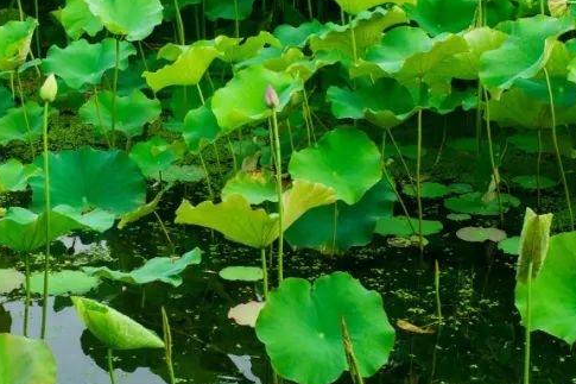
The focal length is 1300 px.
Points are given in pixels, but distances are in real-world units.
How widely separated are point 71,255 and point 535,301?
4.08 feet

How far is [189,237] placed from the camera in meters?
3.12

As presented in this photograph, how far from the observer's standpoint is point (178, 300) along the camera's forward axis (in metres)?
2.75

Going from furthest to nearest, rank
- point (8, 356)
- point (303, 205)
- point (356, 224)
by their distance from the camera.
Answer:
1. point (356, 224)
2. point (303, 205)
3. point (8, 356)

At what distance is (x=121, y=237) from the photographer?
3117 millimetres

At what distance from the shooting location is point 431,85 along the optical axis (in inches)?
116

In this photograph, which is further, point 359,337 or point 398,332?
point 398,332

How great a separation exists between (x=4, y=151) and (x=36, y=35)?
28.8 inches

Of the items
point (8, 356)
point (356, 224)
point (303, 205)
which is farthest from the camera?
point (356, 224)

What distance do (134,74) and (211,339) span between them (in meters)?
1.36

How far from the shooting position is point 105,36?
4.03m

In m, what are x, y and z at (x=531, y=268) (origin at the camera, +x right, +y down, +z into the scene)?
(0.37, 0.12, 1.99)

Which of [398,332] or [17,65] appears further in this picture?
[17,65]

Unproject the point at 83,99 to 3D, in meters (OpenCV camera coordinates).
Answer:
(-0.59, -0.27, 3.77)

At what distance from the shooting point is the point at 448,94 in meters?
3.07

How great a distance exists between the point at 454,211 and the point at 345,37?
52 cm

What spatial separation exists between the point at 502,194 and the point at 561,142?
0.21m

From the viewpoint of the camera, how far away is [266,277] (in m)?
2.54

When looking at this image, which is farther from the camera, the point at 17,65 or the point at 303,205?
the point at 17,65

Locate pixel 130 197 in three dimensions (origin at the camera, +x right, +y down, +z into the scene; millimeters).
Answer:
(-332, 12, 2725)

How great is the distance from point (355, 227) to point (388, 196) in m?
0.10

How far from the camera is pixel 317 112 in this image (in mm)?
3553

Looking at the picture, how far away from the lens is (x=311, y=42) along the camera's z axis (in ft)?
10.0
